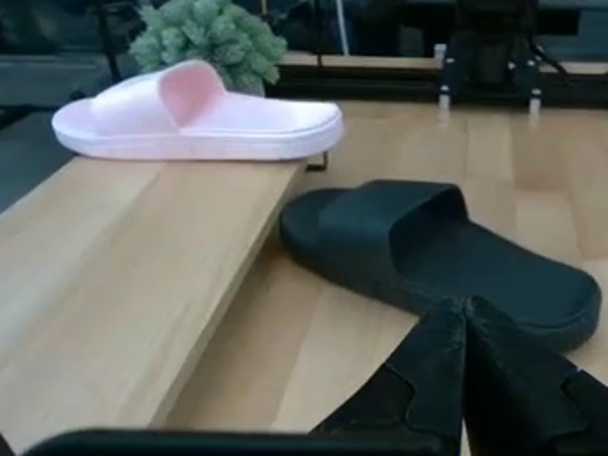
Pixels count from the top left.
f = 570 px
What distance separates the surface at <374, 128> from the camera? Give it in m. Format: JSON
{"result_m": 0.635}
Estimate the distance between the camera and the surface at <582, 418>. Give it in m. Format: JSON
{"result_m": 0.057}
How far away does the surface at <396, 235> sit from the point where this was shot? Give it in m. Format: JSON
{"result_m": 0.366}
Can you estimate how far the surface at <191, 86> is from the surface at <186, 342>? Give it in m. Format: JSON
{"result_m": 0.269}
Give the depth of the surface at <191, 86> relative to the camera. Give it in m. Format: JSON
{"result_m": 0.514}
